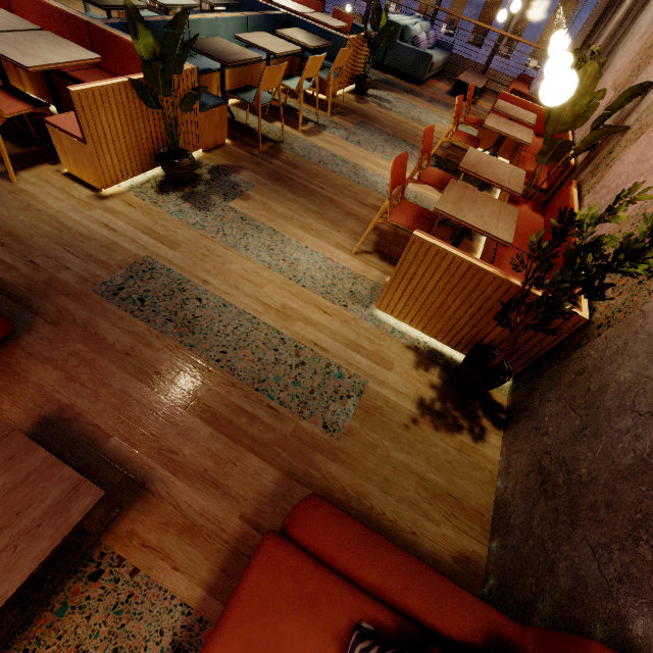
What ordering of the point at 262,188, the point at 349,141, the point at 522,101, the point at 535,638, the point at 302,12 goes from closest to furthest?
the point at 535,638 → the point at 262,188 → the point at 349,141 → the point at 522,101 → the point at 302,12

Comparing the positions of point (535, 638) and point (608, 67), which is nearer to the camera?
point (535, 638)

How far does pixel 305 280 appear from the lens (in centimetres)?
282

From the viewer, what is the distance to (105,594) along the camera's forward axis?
1.39m

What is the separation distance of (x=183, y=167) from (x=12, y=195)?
1347 millimetres

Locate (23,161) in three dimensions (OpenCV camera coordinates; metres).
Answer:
(-2.73, -1.49, 2.95)

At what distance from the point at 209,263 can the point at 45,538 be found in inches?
77.5

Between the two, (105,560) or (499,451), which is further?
(499,451)

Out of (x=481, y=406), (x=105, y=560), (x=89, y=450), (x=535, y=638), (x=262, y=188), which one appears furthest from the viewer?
(x=262, y=188)

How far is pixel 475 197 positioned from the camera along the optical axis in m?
2.79

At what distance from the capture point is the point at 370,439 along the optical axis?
2.07 m

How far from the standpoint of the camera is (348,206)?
3701 mm

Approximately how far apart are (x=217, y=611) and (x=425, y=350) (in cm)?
205

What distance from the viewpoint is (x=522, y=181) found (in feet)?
10.7

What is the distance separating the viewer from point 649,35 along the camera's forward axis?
3.88 m

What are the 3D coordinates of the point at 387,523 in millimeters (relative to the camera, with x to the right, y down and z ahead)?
(334, 1086, 1796)

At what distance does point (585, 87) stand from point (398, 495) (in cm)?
414

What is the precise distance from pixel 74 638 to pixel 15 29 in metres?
4.40

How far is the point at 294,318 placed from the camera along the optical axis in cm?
253

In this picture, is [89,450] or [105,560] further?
[89,450]

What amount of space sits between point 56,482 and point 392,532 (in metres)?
1.60

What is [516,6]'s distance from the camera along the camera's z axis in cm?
660

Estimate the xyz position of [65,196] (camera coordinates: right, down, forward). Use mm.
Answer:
(-2232, -1114, 2795)
